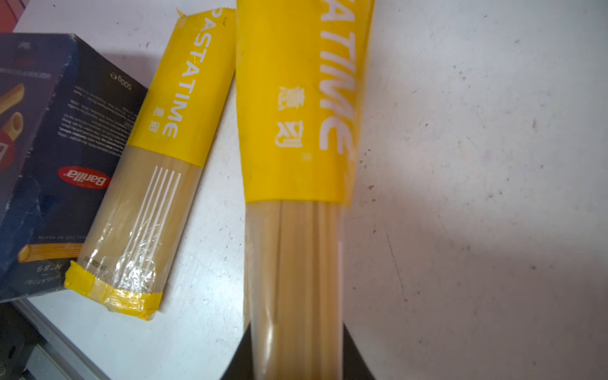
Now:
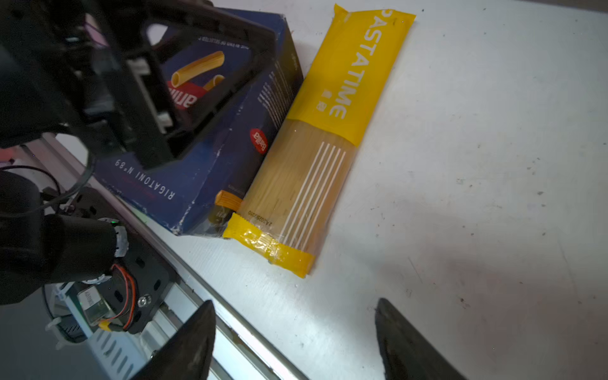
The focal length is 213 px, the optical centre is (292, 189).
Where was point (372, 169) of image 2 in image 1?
[221, 185]
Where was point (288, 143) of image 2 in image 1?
[124, 173]
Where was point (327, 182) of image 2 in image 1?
[162, 211]
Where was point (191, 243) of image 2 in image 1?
[52, 298]
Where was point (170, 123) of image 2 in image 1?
moved
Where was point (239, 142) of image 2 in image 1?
[42, 187]
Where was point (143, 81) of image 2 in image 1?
moved
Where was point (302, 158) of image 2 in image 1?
[136, 188]
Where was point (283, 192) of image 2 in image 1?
[118, 229]
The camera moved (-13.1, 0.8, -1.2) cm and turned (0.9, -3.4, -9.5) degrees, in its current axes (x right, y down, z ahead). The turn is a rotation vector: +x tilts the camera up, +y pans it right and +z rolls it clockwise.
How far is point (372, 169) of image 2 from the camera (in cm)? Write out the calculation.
Match in image 1: (221, 185)
Lens distortion: small
Corrected for the turn = (221, 185) rotated by (-0.9, 3.4, 9.5) degrees = (236, 178)
Parallax in x = 236 - 372 = -136 px
Pixels from centre = 236 - 292 = -56 px
Depth = (focal length * move right - pixels from centre * move ahead) / parallax = (213 * (-13.1) - (-56) * (-1.2)) / (-136) = (-2790.3 - 67.2) / (-136) = -2857.5 / (-136) = 21.0 cm
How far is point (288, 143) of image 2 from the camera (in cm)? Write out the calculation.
Match in image 1: (124, 173)
Lens distortion: small
Corrected for the turn = (124, 173) rotated by (-0.9, 3.4, 9.5) degrees = (148, 152)
Parallax in x = 148 - 288 = -140 px
Pixels from centre = 148 - 292 = -144 px
Depth = (focal length * move right - pixels from centre * move ahead) / parallax = (213 * (-13.1) - (-144) * (-1.2)) / (-140) = (-2790.3 - 172.8) / (-140) = -2963.1 / (-140) = 21.2 cm
